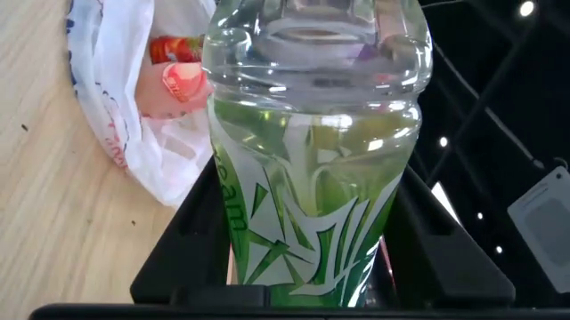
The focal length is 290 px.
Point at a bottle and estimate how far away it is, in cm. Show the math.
Location: (311, 196)
Edge pixels: (215, 153), (411, 153)
Size in pixels = 411 - 215 = 196 px
True size ≈ 5.5 cm
Distance from the camera = focal length * true size / size in pixels = 290 * 5.5 / 196 = 8.1 cm
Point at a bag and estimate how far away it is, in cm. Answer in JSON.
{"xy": [116, 133], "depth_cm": 24.0}
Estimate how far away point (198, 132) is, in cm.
37.1
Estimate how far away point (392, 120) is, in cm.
7.5
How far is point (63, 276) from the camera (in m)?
0.198
